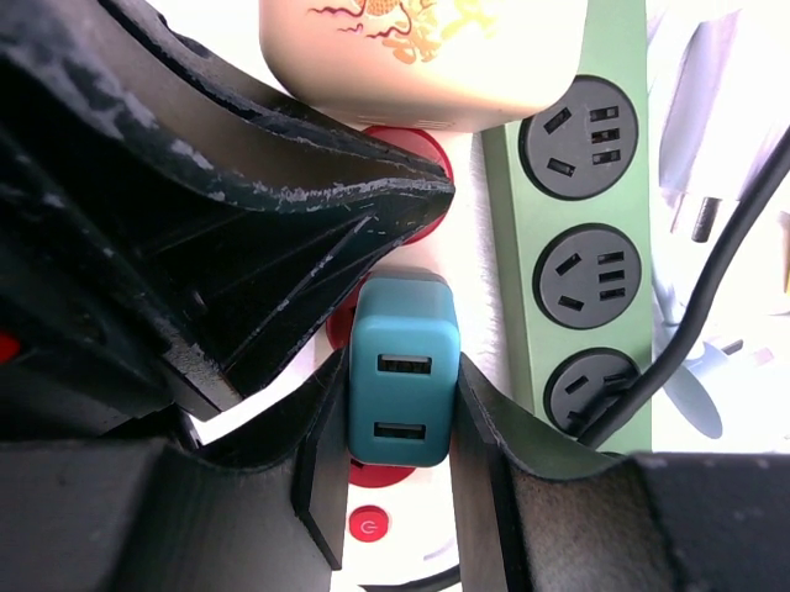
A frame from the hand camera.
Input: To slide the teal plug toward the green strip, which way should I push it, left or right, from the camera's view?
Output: right
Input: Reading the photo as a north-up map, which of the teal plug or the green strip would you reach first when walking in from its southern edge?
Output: the teal plug
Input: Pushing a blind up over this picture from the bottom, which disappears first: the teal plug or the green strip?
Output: the teal plug
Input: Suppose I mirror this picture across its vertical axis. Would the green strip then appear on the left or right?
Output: left
